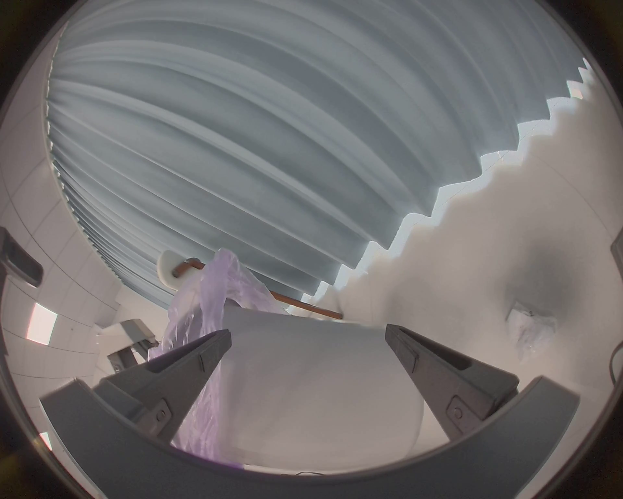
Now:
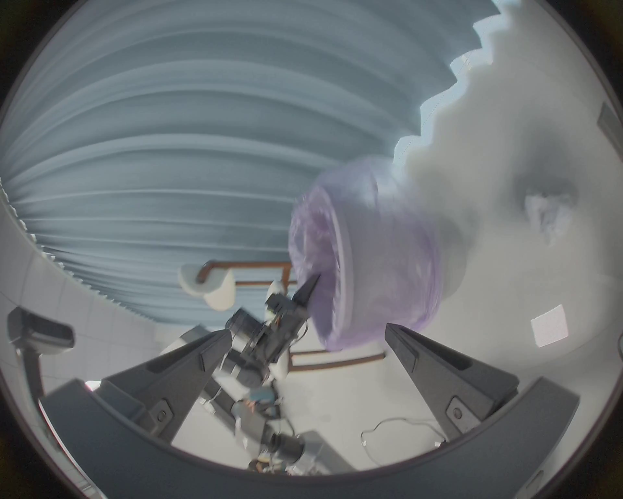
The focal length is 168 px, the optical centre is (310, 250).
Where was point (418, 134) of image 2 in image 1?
[428, 214]
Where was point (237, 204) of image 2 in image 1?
[239, 216]
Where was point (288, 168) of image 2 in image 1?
[298, 203]
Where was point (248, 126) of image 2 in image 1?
[275, 152]
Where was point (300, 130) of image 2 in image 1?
[321, 174]
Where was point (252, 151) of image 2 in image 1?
[272, 175]
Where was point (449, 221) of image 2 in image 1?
[429, 307]
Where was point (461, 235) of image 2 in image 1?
[435, 324]
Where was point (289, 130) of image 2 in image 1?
[311, 171]
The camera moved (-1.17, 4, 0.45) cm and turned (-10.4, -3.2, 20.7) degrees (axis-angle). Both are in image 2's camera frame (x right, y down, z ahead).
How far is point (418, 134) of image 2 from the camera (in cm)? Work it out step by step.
Match in image 1: (428, 214)
Lens distortion: too large to triangulate
Depth by eye ≈ 43.7 cm
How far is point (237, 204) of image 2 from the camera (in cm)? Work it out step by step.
Match in image 1: (239, 216)
Lens distortion: small
With the camera's turn undone = (239, 216) rotated by (10.4, 3.2, -20.7) degrees = (234, 211)
Shift in y = 211 - 204 = 7 px, too small to triangulate
Depth by eye ≈ 68.6 cm
